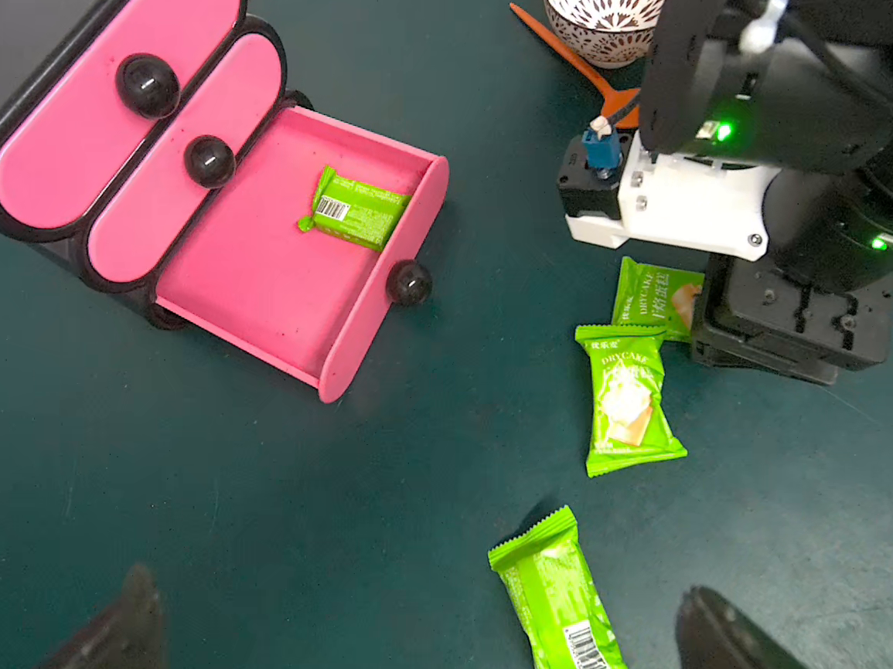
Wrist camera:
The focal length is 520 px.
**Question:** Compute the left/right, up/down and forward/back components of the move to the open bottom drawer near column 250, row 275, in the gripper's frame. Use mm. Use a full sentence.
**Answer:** It's 124 millimeters to the left, 50 millimeters down and 283 millimeters forward in the gripper's frame.

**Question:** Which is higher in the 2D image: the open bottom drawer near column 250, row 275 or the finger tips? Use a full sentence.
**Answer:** The open bottom drawer near column 250, row 275 is higher in the 2D image.

